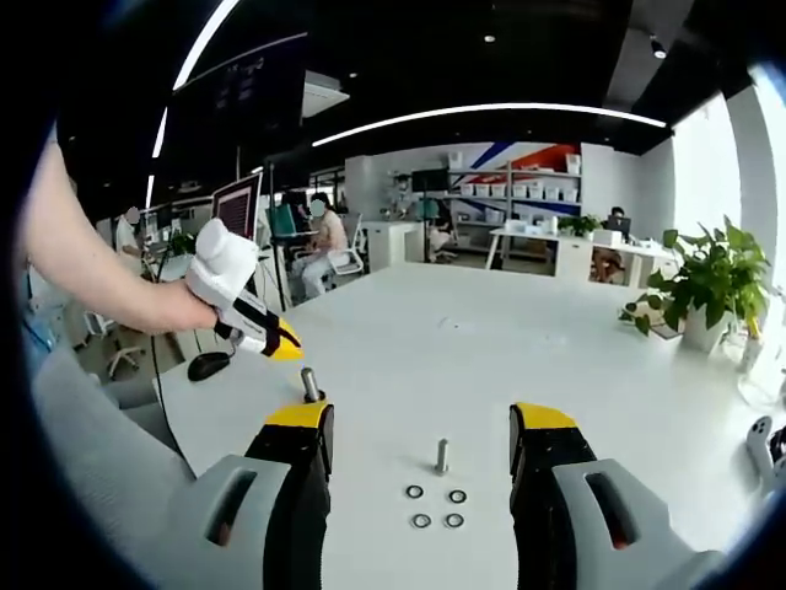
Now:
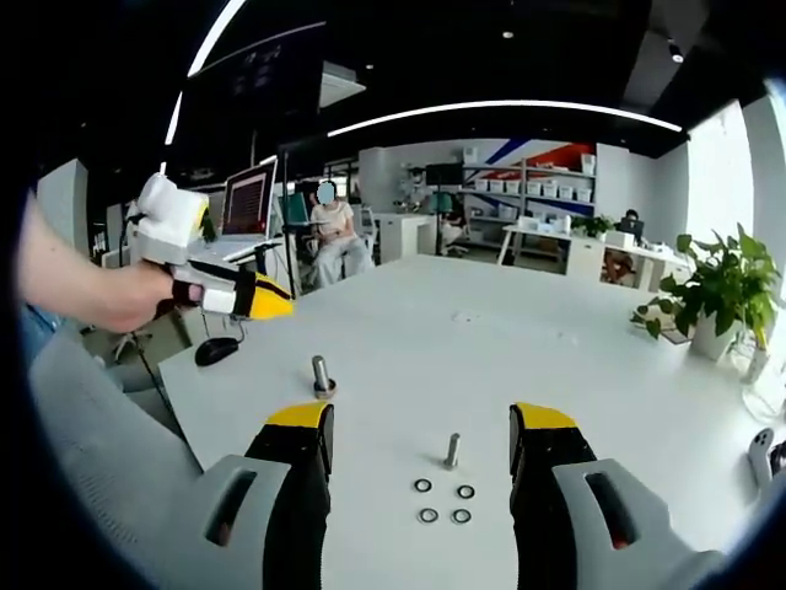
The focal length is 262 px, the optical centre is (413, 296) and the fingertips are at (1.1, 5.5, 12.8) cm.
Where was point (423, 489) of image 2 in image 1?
[415, 495]
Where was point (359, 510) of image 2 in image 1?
[355, 517]
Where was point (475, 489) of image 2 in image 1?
[467, 494]
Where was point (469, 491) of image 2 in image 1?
[461, 495]
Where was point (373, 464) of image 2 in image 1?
[366, 471]
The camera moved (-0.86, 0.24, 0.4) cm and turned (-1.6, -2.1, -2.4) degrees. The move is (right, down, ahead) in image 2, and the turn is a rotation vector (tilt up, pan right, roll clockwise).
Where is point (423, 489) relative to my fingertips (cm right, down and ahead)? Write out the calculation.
In image 1: (415, 495)
Lens distortion: too large to triangulate
Depth by eye ≈ 21.8 cm
Right of the camera ≈ 0.9 cm
Down from the camera ≈ 20.2 cm
From the fingertips = (right, down, depth) − fingertips = (0.9, 20.2, 21.8) − (1.1, 5.5, 12.8) = (-0.2, 14.7, 9.0) cm
If I closed now, would that point be between the fingertips? no
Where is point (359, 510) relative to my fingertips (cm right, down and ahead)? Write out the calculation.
In image 1: (355, 517)
Lens distortion: too large to triangulate
Depth by eye ≈ 19.0 cm
Right of the camera ≈ -5.5 cm
Down from the camera ≈ 21.3 cm
From the fingertips = (right, down, depth) − fingertips = (-5.5, 21.3, 19.0) − (1.1, 5.5, 12.8) = (-6.6, 15.8, 6.2) cm
If I closed now, would that point be between the fingertips? no
